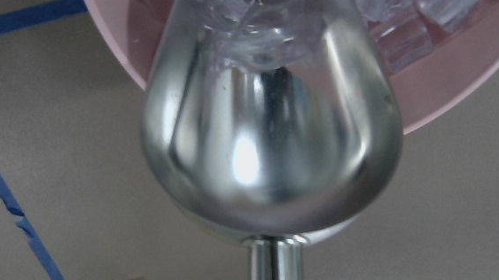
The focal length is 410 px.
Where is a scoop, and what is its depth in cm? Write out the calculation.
Location: (273, 155)
Opposite edges: (164, 186), (383, 186)
Apparent size = 383 − 164 = 219 px
True size ≈ 8.0 cm
Depth = focal length × true size ÷ apparent size = 410 × 8.0 ÷ 219 = 15.0 cm
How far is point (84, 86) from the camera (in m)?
0.26
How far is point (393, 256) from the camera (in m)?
0.37
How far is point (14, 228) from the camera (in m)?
0.31
